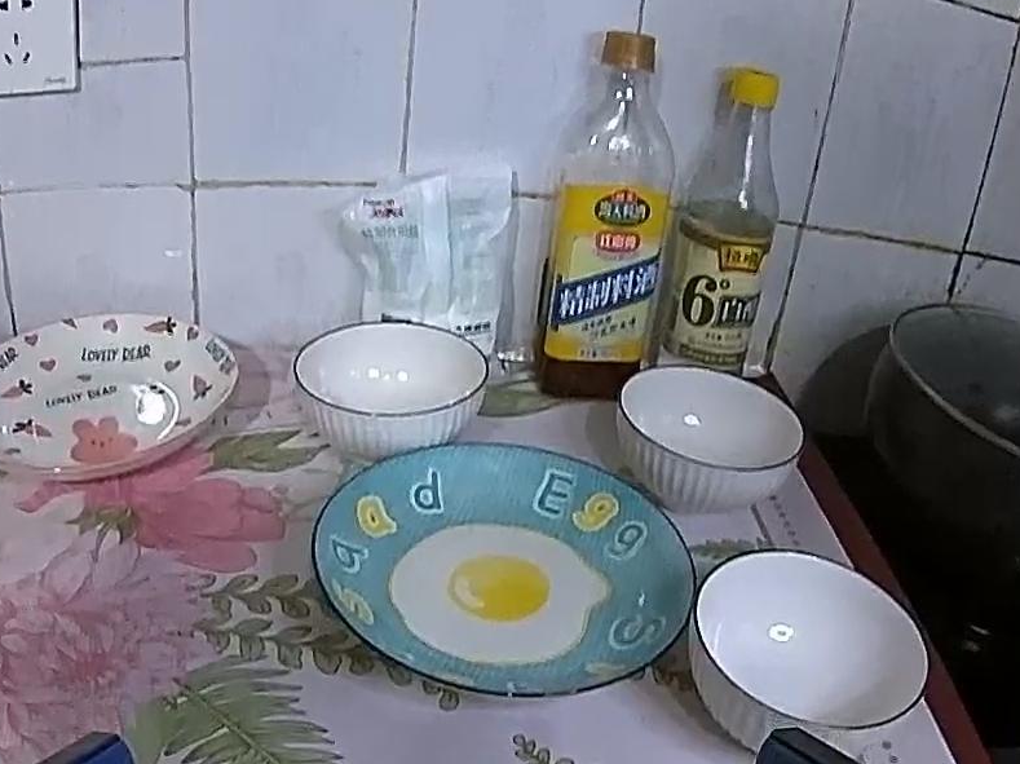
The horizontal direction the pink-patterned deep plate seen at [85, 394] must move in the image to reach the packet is right.
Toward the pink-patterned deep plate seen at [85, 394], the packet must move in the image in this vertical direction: down.
